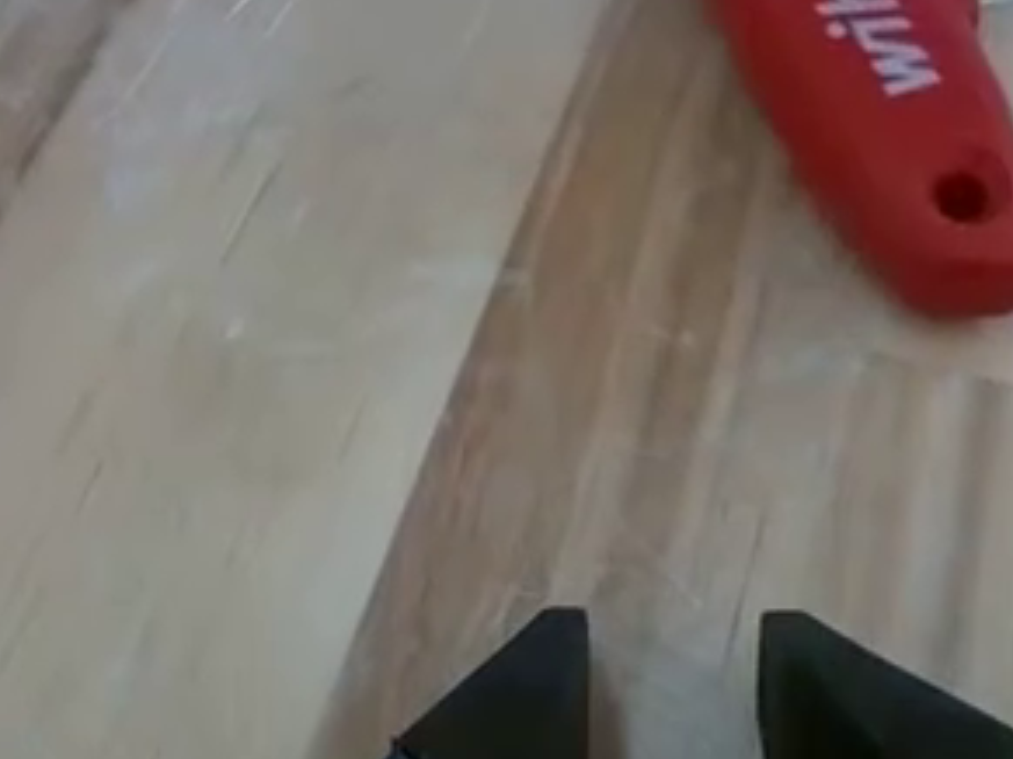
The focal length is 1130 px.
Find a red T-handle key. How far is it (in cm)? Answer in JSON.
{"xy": [847, 15], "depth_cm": 12.8}
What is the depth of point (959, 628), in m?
0.12
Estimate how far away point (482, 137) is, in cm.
14.6
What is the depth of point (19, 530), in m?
0.13
